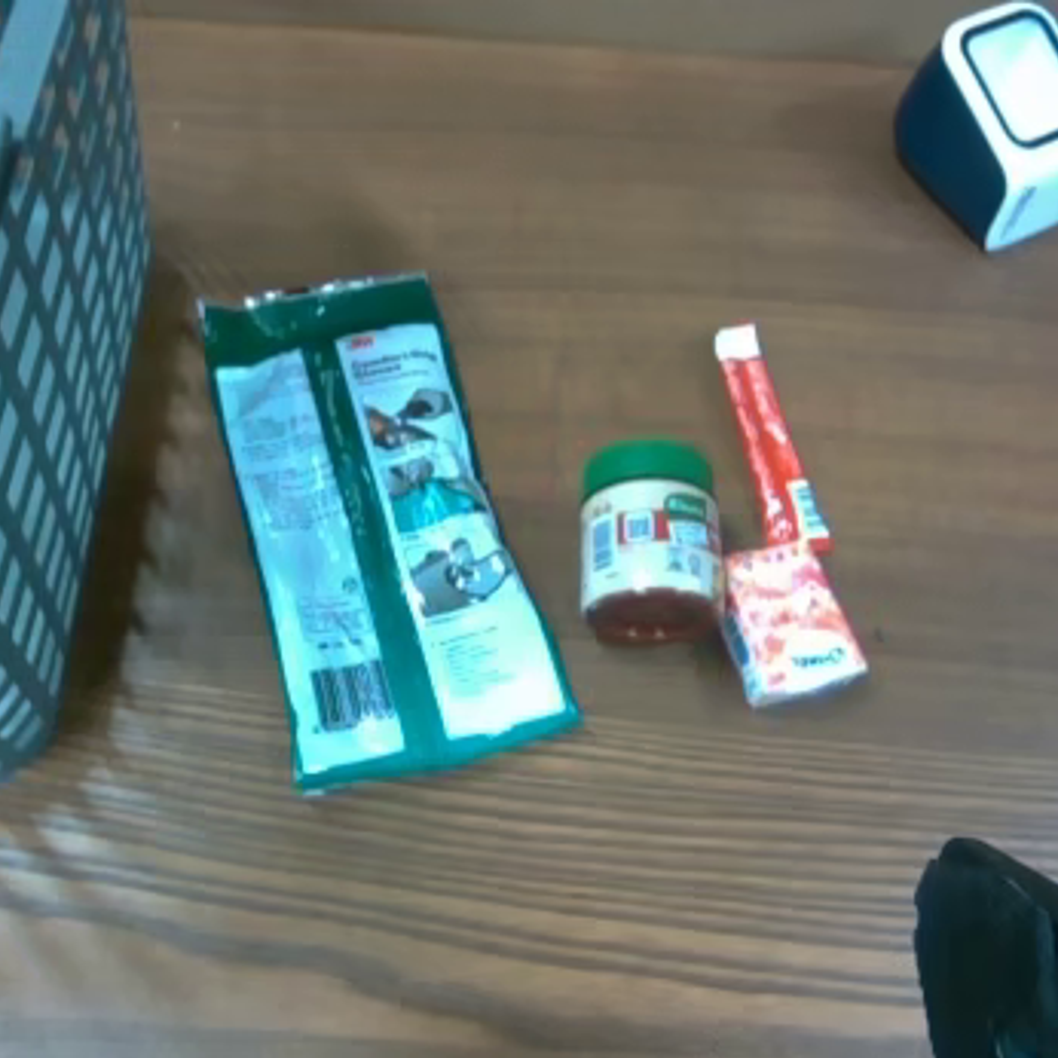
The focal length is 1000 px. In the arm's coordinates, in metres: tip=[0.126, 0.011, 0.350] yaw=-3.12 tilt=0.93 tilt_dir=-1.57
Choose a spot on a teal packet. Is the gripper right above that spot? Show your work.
Teal packet: at (411, 637)
Spot straight below the gripper: (378, 1023)
Gap right in the picture ≈ 0.013 m
Gap up in the picture ≈ 0.172 m
Picture right, in the arm's axes = (cos(yaw), sin(yaw)) = (cos(-3.12), sin(-3.12)) = (-1.000, -0.022)
Picture up, in the arm's axes = (-sin(yaw), cos(yaw)) = (0.022, -1.000)
Move = gap right × picture right + gap up × picture up = 0.013 × (-1.000, -0.022) + 0.172 × (0.022, -1.000) = (-0.009, -0.172) m
Goal = tip + move = (0.126, 0.011) + (-0.009, -0.172) = (0.117, -0.161) m
Length of the move = √((-0.009)² + (-0.172)²) = 0.172 m
Lined up (within 0.02 m)? 0.172 ≥ 0.02, so no
